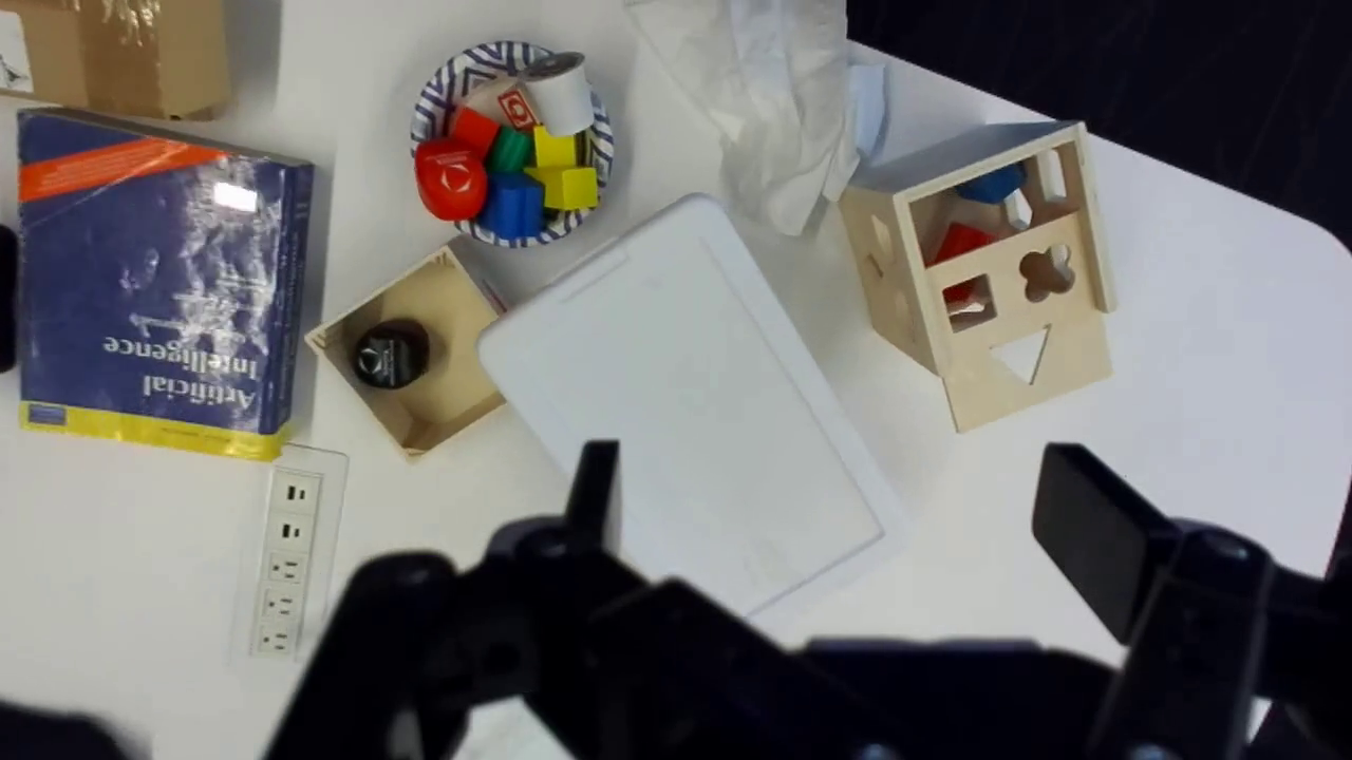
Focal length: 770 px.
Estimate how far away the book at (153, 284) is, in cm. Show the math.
True size ~ 24.4 cm
Edge pixels: (138, 443), (168, 131)
Size in the image = sqrt((168 - 138)**2 + (443 - 131)**2) = 313 px
Depth = focal length * true size / size in the image = 770 * 24.4 / 313 = 60.0 cm
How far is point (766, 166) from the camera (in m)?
0.619
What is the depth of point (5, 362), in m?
0.625
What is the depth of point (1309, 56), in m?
1.530
